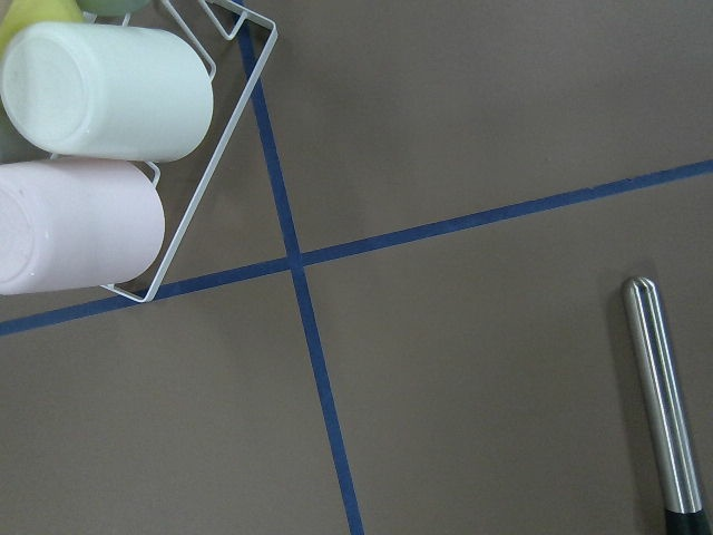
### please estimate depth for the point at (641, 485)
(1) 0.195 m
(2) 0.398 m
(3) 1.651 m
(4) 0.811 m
2

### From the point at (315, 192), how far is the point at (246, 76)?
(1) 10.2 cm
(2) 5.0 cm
1

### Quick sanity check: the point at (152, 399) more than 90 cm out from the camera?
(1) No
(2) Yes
1

